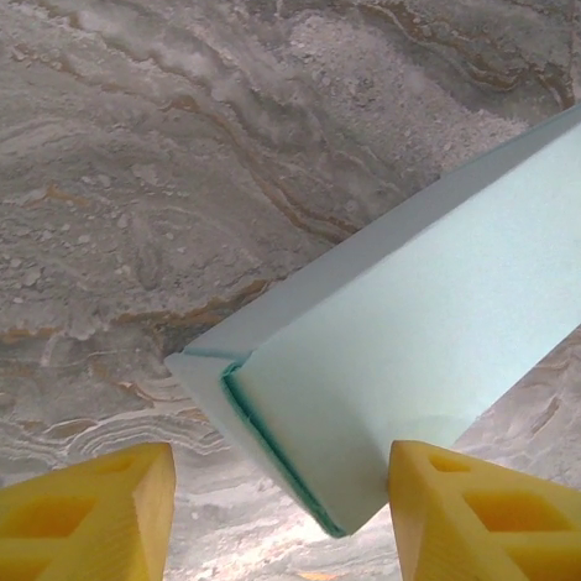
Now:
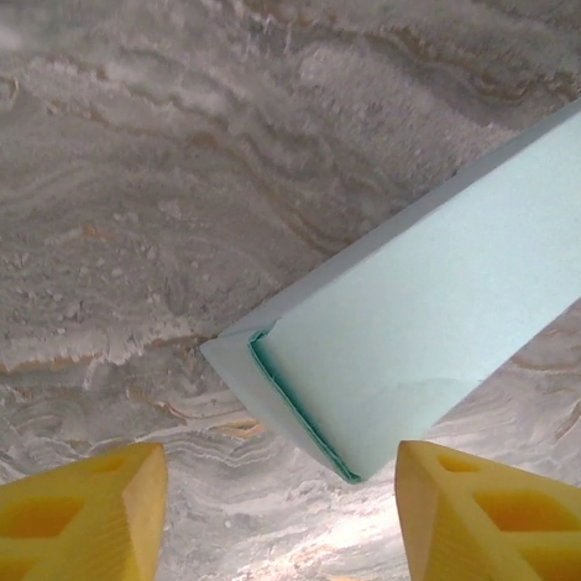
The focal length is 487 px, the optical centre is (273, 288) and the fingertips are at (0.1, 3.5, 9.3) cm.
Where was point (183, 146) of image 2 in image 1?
[162, 108]
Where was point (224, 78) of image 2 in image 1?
[209, 38]
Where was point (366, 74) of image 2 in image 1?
[358, 47]
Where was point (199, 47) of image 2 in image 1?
[184, 2]
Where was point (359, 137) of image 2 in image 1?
[348, 113]
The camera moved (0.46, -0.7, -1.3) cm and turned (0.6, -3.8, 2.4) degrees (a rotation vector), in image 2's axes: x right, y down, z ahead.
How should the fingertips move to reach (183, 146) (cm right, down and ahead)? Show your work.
Same point in image 1: (162, 108)
Lens distortion: small
Without the rotation = (162, 108) rotated by (-0.6, 3.8, -2.4) degrees = (189, 120)
Parallax in y = 120 − 146 = -26 px
Pixels from centre = 120 − 288 = -168 px
Depth = (focal length × move down − pixels from centre × move ahead) ÷ parallax = (487 × (-0.7) − (-168) × (-1.3)) ÷ (-26) = (-340.9 − 218.4) ÷ (-26) = -559.3 ÷ (-26) = 21.5 cm
Right of the camera = (x − centre x) × depth ÷ focal length = (183 − 273) × 21.5 ÷ 487 = -4.0 cm
Down from the camera = (y − centre y) × depth ÷ focal length = (146 − 288) × 21.5 ÷ 487 = -6.3 cm
From the fingertips = (right, down, depth) − fingertips = (-4.0, -6.3, 21.5) − (0.1, 3.5, 9.3) = (-4.1, -9.8, 12.2) cm
Would closing now pinch that exact spot? no
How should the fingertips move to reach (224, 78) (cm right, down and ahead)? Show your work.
Same point in image 1: (209, 38)
Lens distortion: small
Without the rotation = (209, 38) rotated by (-0.6, 3.8, -2.4) degrees = (232, 48)
Parallax in y = 48 − 78 = -30 px
Pixels from centre = 48 − 288 = -240 px
Depth = (focal length × move down − pixels from centre × move ahead) ÷ parallax = (487 × (-0.7) − (-240) × (-1.3)) ÷ (-30) = (-340.9 − 312) ÷ (-30) = -652.9 ÷ (-30) = 21.8 cm
Right of the camera = (x − centre x) × depth ÷ focal length = (224 − 273) × 21.8 ÷ 487 = -2.2 cm
Down from the camera = (y − centre y) × depth ÷ focal length = (78 − 288) × 21.8 ÷ 487 = -9.4 cm
From the fingertips = (right, down, depth) − fingertips = (-2.2, -9.4, 21.8) − (0.1, 3.5, 9.3) = (-2.3, -12.9, 12.5) cm
Would closing now pinch that exact spot? no
